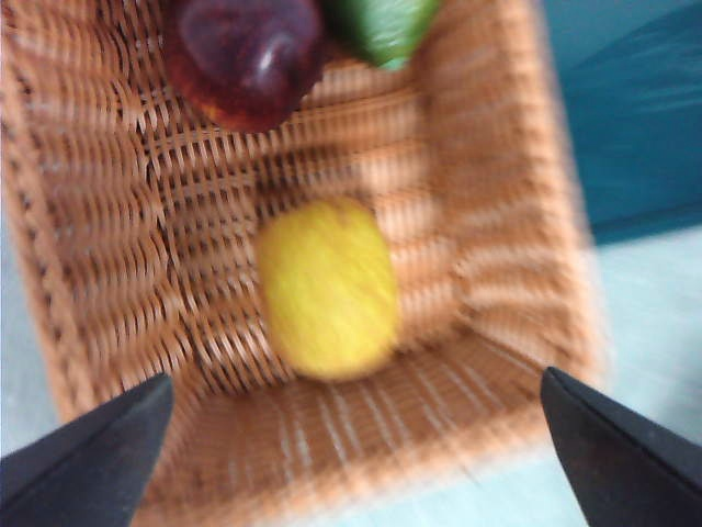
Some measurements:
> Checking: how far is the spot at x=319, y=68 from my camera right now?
around 0.192 metres
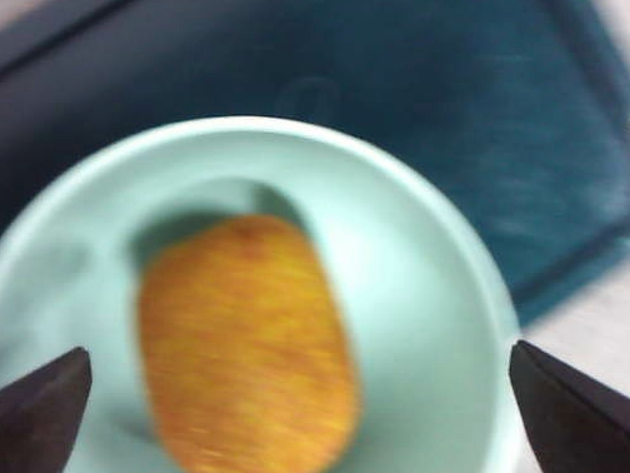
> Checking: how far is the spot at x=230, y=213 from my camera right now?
around 0.163 metres
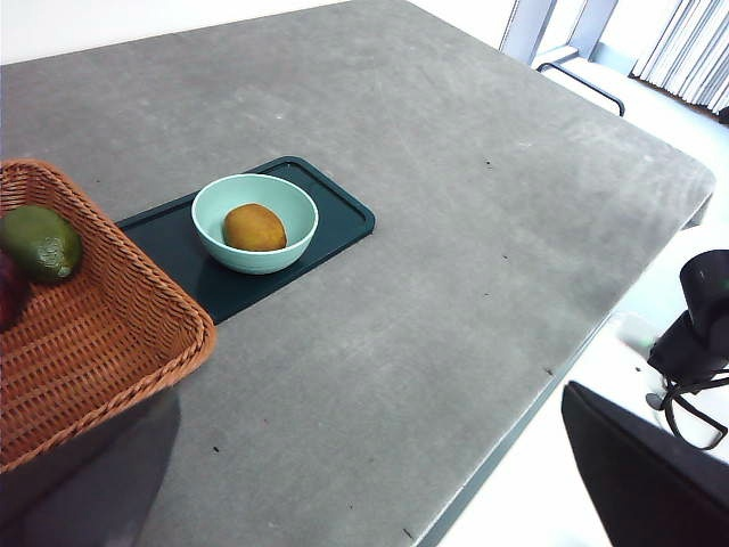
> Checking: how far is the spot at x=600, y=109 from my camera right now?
around 0.959 metres
